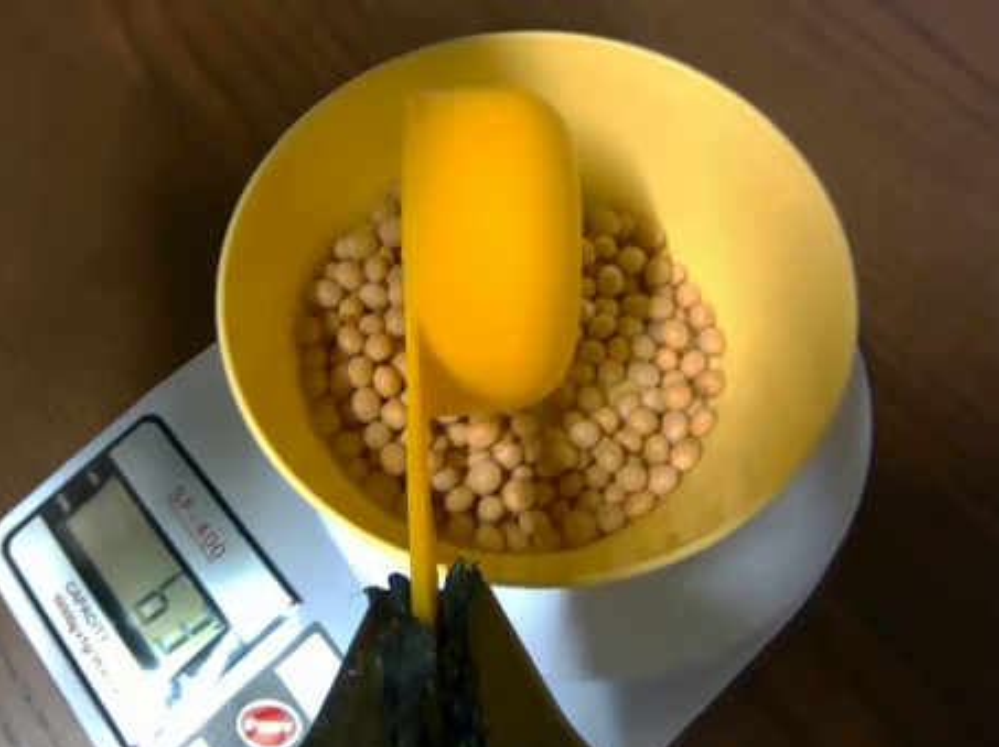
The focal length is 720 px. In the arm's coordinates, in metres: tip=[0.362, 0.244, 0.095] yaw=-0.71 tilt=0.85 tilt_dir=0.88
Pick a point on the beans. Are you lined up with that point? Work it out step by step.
Beans: at (640, 419)
Going straight down, the gripper lands at: (420, 683)
Gap right in the picture ≈ 0.048 m
Gap up in the picture ≈ 0.052 m
Picture right, in the arm's axes = (cos(yaw), sin(yaw)) = (cos(-0.71), sin(-0.71)) = (0.758, -0.652)
Picture up, in the arm's axes = (-sin(yaw), cos(yaw)) = (0.652, 0.758)
Move = gap right × picture right + gap up × picture up = 0.048 × (0.758, -0.652) + 0.052 × (0.652, 0.758) = (0.070, 0.008) m
Goal = tip + move = (0.362, 0.244) + (0.070, 0.008) = (0.432, 0.252) m
Length of the move = √(0.070² + 0.008²) = 0.070 m
Lined up (within 0.02 m)? 0.070 ≥ 0.02, so no
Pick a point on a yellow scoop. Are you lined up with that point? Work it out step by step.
Yellow scoop: at (484, 243)
Going straight down, the gripper lands at: (420, 683)
Gap right in the picture ≈ 0.011 m
Gap up in the picture ≈ 0.065 m
Picture right, in the arm's axes = (cos(yaw), sin(yaw)) = (cos(-0.71), sin(-0.71)) = (0.758, -0.652)
Picture up, in the arm's axes = (-sin(yaw), cos(yaw)) = (0.652, 0.758)
Move = gap right × picture right + gap up × picture up = 0.011 × (0.758, -0.652) + 0.065 × (0.652, 0.758) = (0.051, 0.042) m
Goal = tip + move = (0.362, 0.244) + (0.051, 0.042) = (0.413, 0.286) m
Length of the move = √(0.051² + 0.042²) = 0.066 m
Lined up (within 0.02 m)? 0.066 ≥ 0.02, so no
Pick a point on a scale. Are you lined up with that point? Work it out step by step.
Scale: at (772, 549)
Going straight down, the gripper lands at: (420, 683)
Gap right in the picture ≈ 0.079 m
Gap up in the picture ≈ 0.027 m
Picture right, in the arm's axes = (cos(yaw), sin(yaw)) = (cos(-0.71), sin(-0.71)) = (0.758, -0.652)
Picture up, in the arm's axes = (-sin(yaw), cos(yaw)) = (0.652, 0.758)
Move = gap right × picture right + gap up × picture up = 0.079 × (0.758, -0.652) + 0.027 × (0.652, 0.758) = (0.077, -0.031) m
Goal = tip + move = (0.362, 0.244) + (0.077, -0.031) = (0.439, 0.213) m
Length of the move = √(0.077² + (-0.031)²) = 0.083 m
Lined up (within 0.02 m)? 0.083 ≥ 0.02, so no
